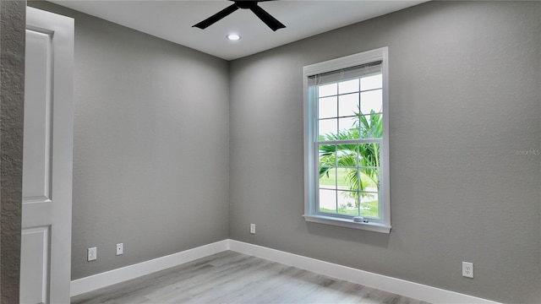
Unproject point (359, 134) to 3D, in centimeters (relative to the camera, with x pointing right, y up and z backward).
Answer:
(93, 18, -319)

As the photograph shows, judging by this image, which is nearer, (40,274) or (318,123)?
(40,274)

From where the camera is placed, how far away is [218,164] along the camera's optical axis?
4.19 m

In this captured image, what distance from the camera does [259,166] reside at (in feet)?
13.1

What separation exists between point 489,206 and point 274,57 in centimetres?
276

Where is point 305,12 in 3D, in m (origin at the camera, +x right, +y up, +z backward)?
(0.34, 1.34, -2.94)

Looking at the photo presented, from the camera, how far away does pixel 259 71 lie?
4031mm

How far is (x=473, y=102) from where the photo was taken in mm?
2508

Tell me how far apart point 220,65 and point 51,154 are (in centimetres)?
259

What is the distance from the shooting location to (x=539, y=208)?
2225mm

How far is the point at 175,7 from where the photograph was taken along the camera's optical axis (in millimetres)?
2826

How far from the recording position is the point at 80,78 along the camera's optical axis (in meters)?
2.89

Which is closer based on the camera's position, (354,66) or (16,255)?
(16,255)

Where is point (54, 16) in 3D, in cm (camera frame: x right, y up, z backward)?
(-150, 94, -214)

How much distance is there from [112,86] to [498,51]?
11.4 ft

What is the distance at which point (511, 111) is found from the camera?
235 cm

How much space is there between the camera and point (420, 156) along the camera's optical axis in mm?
2756

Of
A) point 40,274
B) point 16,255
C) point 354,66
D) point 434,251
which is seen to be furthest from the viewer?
point 354,66

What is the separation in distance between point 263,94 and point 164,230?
2062 mm

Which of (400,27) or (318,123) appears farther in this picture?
(318,123)

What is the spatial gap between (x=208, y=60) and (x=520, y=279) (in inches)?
154

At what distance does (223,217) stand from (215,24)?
8.09 feet

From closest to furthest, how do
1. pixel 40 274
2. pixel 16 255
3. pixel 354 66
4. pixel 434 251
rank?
1. pixel 16 255
2. pixel 40 274
3. pixel 434 251
4. pixel 354 66
